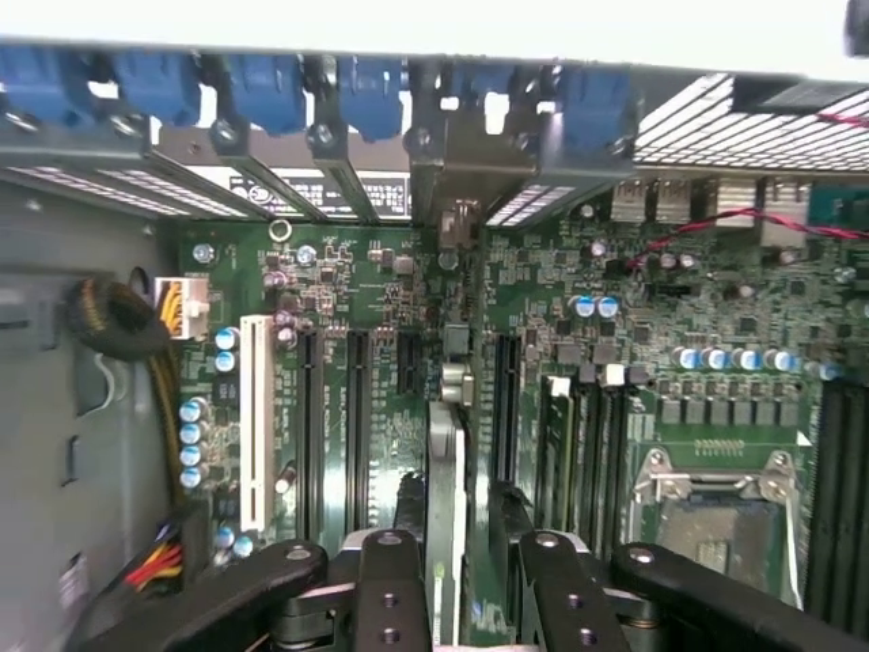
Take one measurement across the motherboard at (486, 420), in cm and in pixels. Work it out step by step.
Real size ≈ 27.4 cm
Edge pixels: (183, 444), (824, 395)
Size in the image = √((824 - 183)² + (444 - 395)²) = 643 px
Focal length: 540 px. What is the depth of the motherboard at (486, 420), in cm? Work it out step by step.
Distance from the camera = focal length · real size / size in the image = 540 · 27.4 / 643 = 23.0 cm
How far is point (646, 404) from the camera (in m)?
0.229
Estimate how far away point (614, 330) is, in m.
0.225
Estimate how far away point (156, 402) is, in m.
0.216
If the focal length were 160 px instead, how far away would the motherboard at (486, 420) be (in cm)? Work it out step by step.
Distance from the camera = focal length · real size / size in the image = 160 · 27.4 / 643 = 6.8 cm
